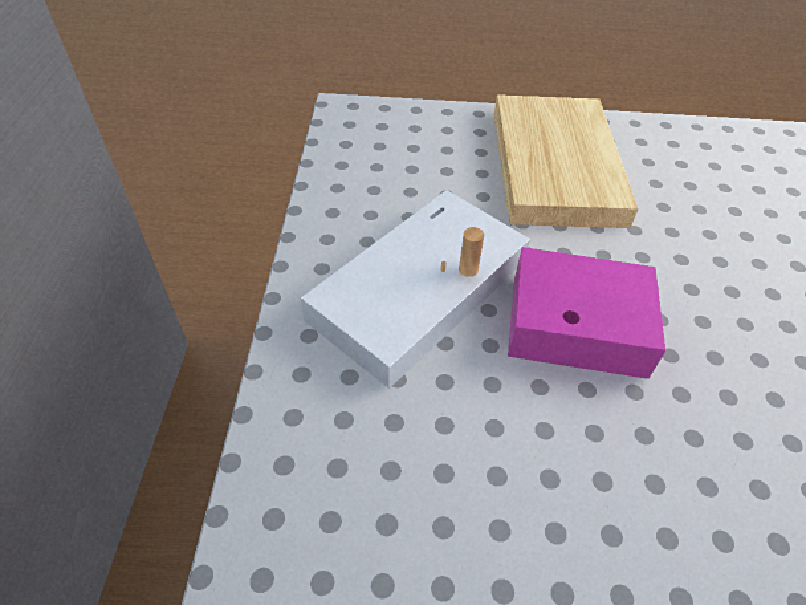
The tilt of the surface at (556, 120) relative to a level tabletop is 0°.
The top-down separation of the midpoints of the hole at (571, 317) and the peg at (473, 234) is 11.2 cm.
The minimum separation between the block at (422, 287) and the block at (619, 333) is 0.5 cm.
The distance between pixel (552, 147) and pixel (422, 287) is 29.0 cm.
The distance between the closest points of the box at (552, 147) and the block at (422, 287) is 3.7 cm.
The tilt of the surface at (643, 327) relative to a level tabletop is 0°.
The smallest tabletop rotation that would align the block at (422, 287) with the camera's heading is 41°.
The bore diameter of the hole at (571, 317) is 1.6 cm.
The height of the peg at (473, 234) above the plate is 4.9 cm.
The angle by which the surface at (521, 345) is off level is 90°.
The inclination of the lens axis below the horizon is 51°.
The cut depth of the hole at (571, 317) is 1.3 cm.
